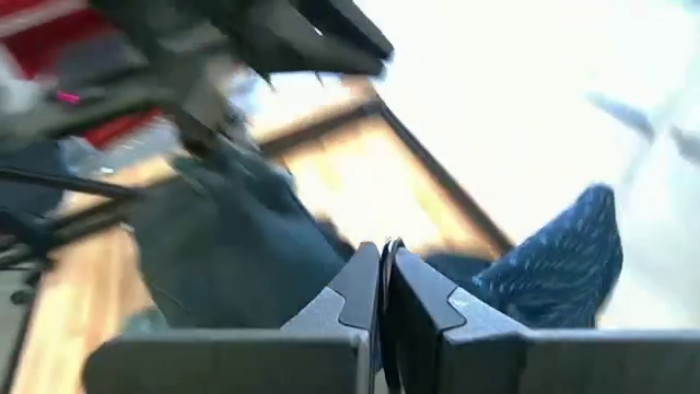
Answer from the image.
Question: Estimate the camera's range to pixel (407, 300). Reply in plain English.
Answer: Its depth is about 78 mm.

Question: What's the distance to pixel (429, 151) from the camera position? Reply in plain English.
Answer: It's 677 mm away.

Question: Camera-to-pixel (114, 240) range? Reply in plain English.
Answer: 695 mm, roughly.

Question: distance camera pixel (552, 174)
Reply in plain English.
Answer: 606 mm from the camera.

